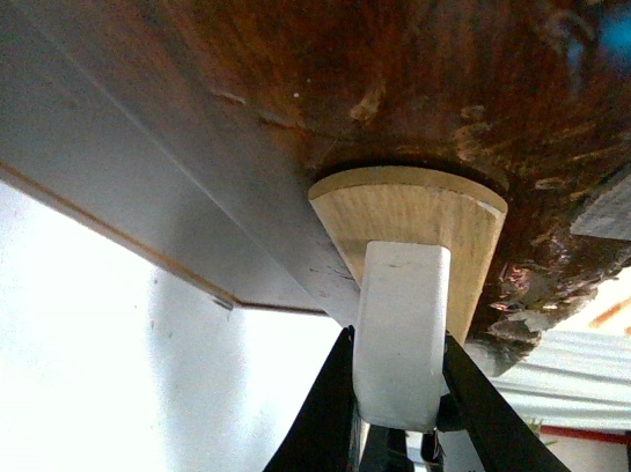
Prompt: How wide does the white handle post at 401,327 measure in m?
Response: 0.014 m

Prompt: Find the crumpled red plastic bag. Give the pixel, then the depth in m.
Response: I don't see the crumpled red plastic bag anywhere in the frame.

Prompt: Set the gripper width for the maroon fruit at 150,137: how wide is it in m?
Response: I don't see a maroon fruit.

